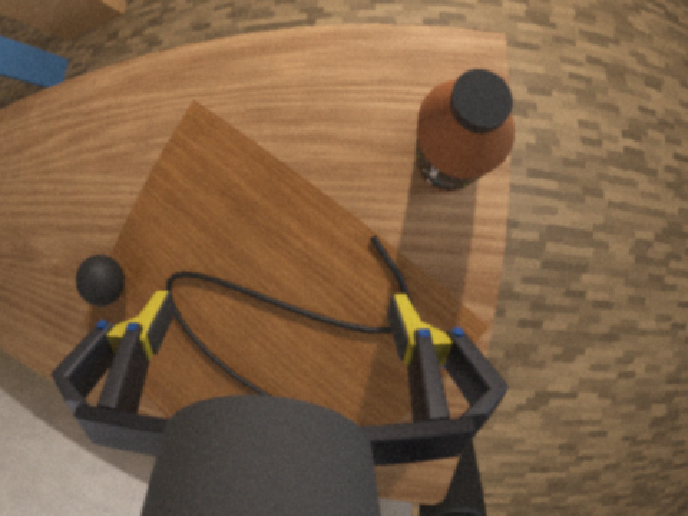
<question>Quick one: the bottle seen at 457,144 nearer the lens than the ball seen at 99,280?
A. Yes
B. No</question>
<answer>A.</answer>
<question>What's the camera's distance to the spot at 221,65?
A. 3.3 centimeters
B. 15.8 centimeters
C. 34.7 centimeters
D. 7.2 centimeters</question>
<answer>C.</answer>
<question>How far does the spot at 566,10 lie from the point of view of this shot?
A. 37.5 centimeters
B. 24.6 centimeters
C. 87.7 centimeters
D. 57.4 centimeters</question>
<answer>C.</answer>
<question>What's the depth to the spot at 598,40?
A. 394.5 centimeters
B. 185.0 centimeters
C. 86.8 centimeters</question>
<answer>C.</answer>
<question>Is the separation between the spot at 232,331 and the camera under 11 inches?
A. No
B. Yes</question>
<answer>A.</answer>
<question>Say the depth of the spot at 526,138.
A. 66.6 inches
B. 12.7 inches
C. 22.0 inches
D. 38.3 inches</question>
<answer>D.</answer>
